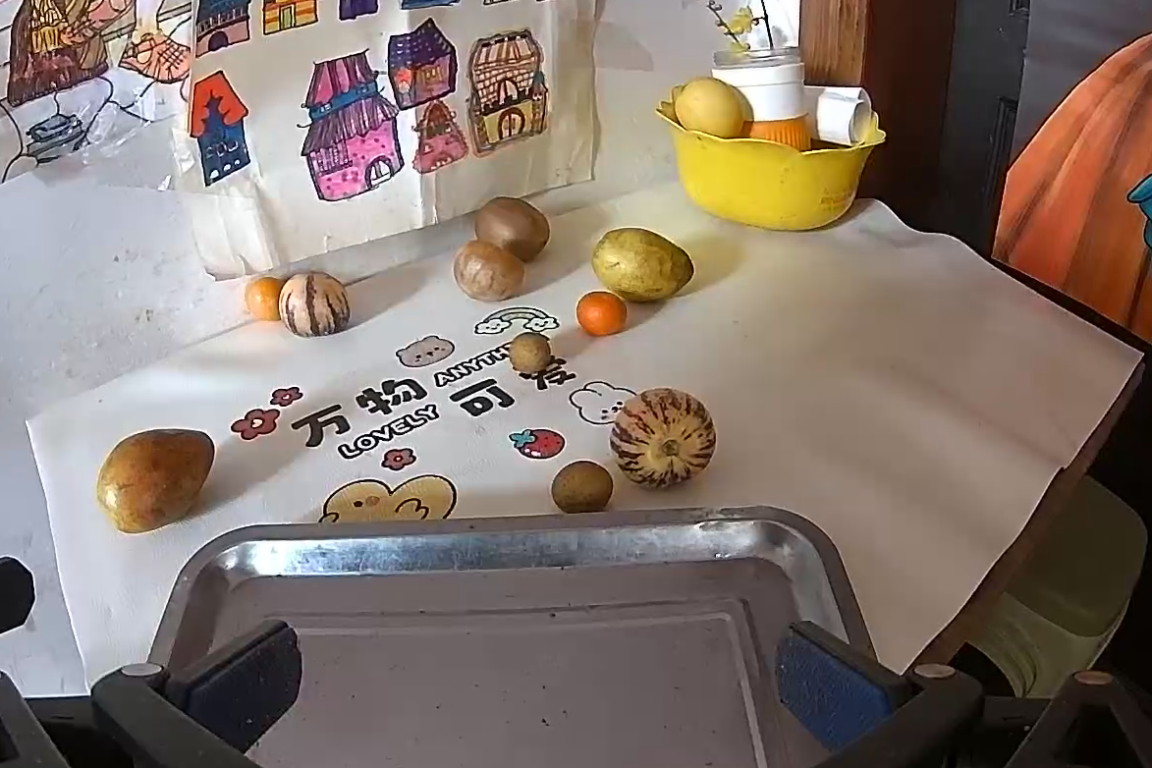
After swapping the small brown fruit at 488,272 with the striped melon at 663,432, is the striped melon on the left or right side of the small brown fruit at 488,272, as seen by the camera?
left

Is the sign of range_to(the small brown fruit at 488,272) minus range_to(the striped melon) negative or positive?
positive

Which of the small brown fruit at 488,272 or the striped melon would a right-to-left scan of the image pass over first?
the striped melon

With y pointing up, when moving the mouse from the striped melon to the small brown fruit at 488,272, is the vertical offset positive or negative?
positive

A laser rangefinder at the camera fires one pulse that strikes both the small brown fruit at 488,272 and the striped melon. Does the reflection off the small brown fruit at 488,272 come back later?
yes

